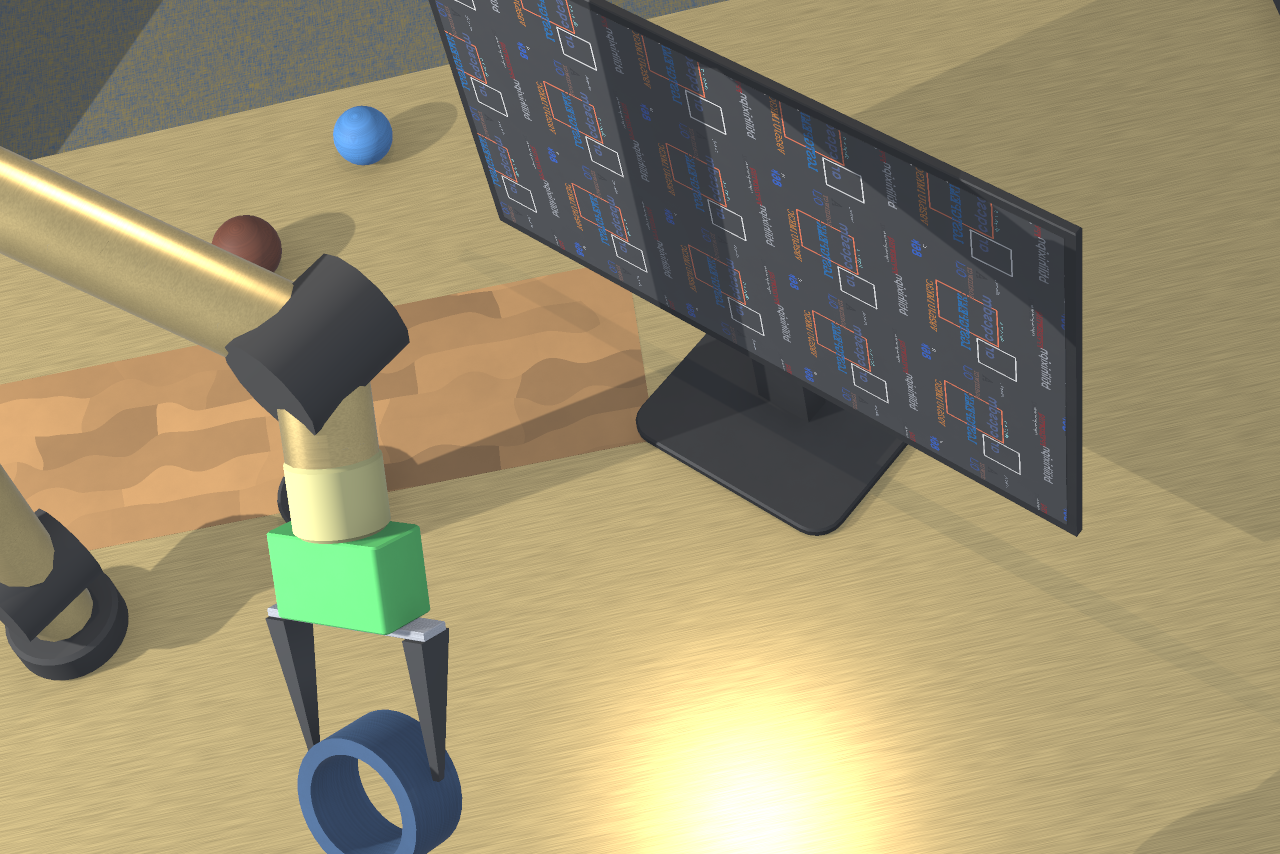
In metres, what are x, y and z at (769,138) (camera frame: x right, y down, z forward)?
(0.094, -0.210, 1.680)

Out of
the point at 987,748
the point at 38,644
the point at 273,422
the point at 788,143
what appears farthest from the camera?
the point at 273,422

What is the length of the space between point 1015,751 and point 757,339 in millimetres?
402

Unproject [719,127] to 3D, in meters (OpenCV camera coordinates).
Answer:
(0.059, -0.223, 1.716)

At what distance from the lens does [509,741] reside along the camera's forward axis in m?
1.896

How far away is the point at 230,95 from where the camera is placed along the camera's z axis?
3674mm

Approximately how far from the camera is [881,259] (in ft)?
5.588

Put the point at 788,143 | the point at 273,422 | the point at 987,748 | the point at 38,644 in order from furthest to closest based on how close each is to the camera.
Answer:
the point at 273,422 → the point at 38,644 → the point at 987,748 → the point at 788,143

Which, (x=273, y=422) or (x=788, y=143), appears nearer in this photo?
(x=788, y=143)

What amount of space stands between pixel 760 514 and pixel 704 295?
0.645 ft

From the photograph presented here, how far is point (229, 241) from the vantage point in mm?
2170

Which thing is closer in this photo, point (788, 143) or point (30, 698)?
point (788, 143)

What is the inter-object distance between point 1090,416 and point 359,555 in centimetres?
80.5

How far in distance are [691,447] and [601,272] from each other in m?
0.176

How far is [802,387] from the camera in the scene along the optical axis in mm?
1972

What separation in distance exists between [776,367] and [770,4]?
0.525m

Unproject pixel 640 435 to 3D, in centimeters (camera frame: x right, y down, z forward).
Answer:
(0.0, 0.8, 204.4)

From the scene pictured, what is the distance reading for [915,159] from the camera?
5.164 ft

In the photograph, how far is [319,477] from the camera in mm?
1407

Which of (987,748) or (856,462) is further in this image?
(856,462)

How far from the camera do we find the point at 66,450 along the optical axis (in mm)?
2140

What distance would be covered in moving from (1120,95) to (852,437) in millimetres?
459

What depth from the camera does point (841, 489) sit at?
77.61 inches
